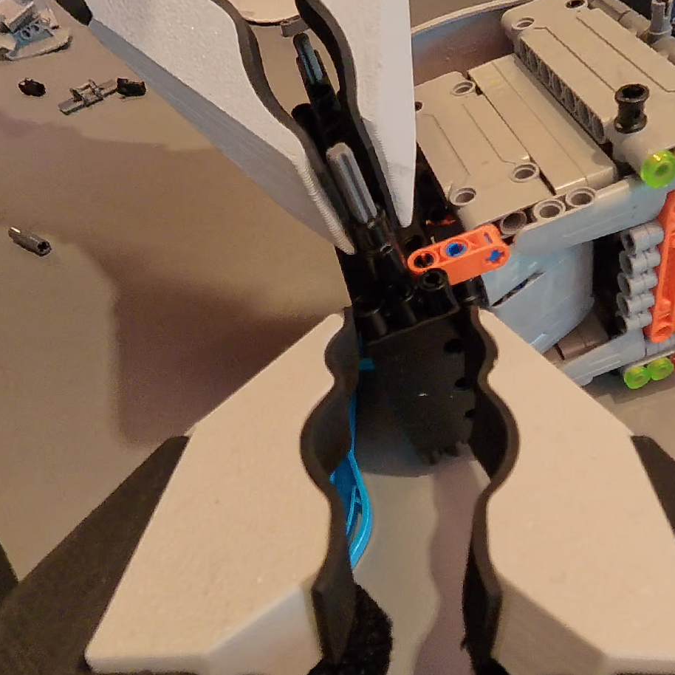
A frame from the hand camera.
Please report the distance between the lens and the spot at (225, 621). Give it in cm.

6.6 centimeters

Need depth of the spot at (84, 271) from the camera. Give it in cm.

29.7 centimeters

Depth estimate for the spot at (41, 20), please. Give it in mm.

473 millimeters

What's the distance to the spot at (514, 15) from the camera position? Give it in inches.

6.9 inches

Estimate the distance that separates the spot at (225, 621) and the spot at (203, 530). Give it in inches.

0.6 inches

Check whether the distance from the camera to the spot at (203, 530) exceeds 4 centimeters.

Yes

